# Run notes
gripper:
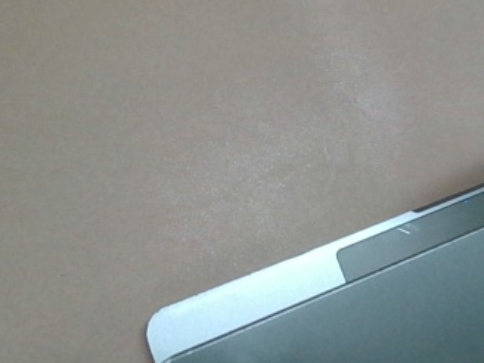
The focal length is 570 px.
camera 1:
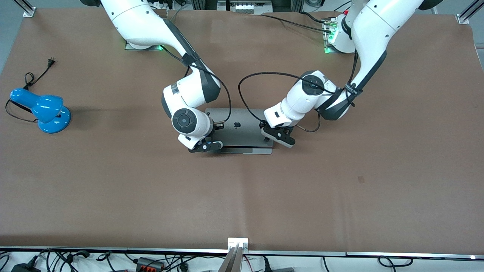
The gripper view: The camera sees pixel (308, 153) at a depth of 25.4 centimetres.
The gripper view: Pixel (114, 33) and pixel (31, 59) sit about 3.5 centimetres from each other.
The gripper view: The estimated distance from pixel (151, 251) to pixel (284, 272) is 5.5 centimetres.
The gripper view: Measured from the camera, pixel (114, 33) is 25.6 centimetres away.
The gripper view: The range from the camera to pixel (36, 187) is 23.9 centimetres.
